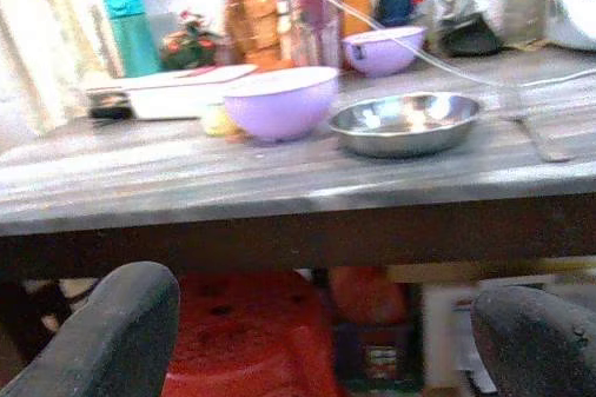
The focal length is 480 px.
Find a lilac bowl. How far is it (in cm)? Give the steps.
Location: (278, 106)
Edge pixels: (228, 113), (335, 97)
Size in the image = sqrt((335 - 228)^2 + (113 - 97)^2) = 108 px
True size ≈ 12.2 cm
Depth = focal length * true size / size in the image = 480 * 12.2 / 108 = 54.2 cm
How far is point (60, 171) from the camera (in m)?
0.598
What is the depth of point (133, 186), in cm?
49.6
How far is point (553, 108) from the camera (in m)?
0.515
